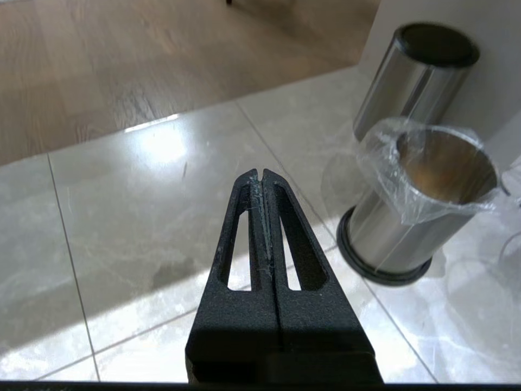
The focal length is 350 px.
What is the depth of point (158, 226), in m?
0.90
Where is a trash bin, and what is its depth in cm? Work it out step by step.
Location: (431, 57)
Edges: (377, 71), (448, 104)
Size in pixels = sqrt((448 - 377)**2 + (104 - 71)**2) = 78 px
Real size ~ 19.9 cm
Depth = focal length * real size / size in pixels = 350 * 19.9 / 78 = 89.3 cm
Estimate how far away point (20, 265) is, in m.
0.82
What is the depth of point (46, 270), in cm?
81.2
